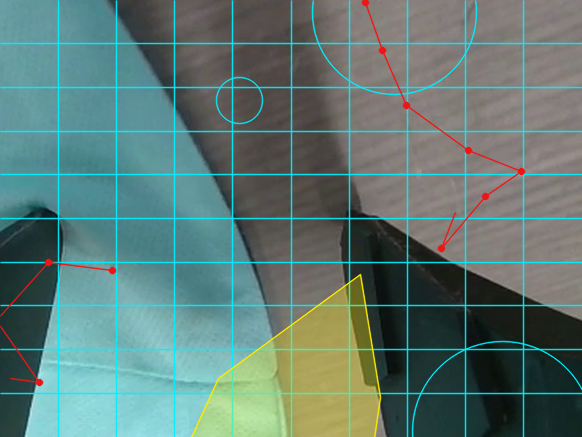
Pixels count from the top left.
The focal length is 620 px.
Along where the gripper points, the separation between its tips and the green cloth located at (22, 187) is 0.6 centimetres.
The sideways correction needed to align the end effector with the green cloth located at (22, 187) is 4.3 centimetres to the left.
